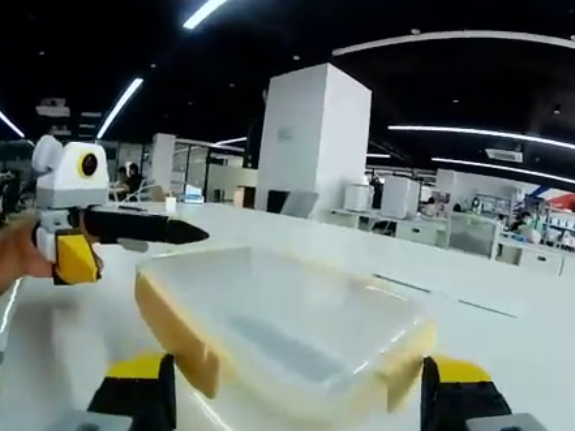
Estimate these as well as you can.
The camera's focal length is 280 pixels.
Prompt: Which is nearer to the camera, would you say: point column 145, row 399 or point column 467, row 129?
Response: Point column 145, row 399.

Prompt: Which is nearer to the camera, would you say: point column 116, row 220 or point column 415, row 238?
Response: Point column 116, row 220.

Prompt: Which is nearer to the camera, would you say: point column 425, row 304 or point column 468, row 129?
Response: Point column 425, row 304.

Prompt: Compute the depth of point column 505, row 324 in camera coordinates. Answer in mm. Roughly is fine.
Response: About 298 millimeters.

Prompt: In three-dimensional space, how far apart are point column 425, row 304 and point column 467, row 129? Answer in mm. Roughly is fine.
Response: About 5187 millimeters.

